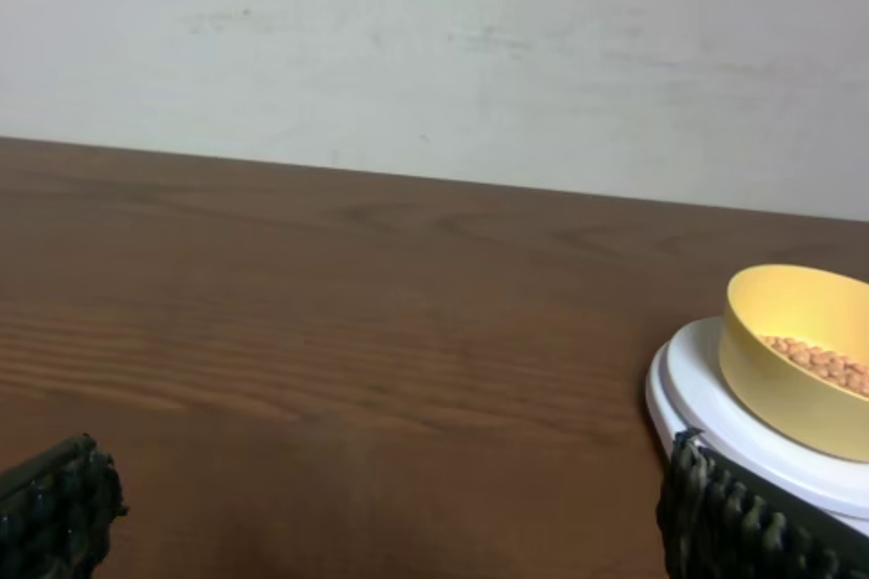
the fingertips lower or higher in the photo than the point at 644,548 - higher
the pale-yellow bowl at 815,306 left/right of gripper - right
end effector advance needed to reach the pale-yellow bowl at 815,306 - 0.226 m
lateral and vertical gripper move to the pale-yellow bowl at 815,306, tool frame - right by 0.247 m / down by 0.095 m
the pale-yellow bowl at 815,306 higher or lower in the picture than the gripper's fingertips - higher
